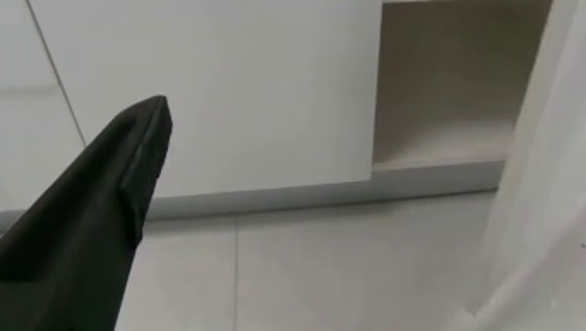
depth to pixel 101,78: 682 millimeters.
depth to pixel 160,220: 927 millimeters.
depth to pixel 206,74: 678 millimeters.
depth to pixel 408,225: 895 millimeters.
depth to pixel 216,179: 798 millimeters.
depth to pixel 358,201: 934 millimeters.
